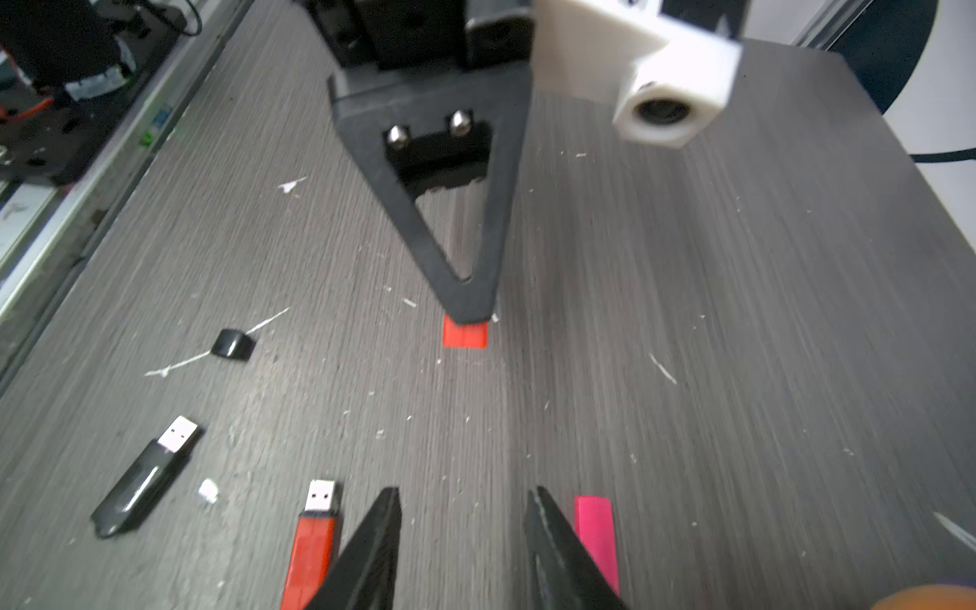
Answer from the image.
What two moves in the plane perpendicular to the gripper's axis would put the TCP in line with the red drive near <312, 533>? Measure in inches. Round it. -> 3 inches left, then 3 inches down
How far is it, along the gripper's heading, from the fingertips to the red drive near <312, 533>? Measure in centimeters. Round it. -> 4 centimeters
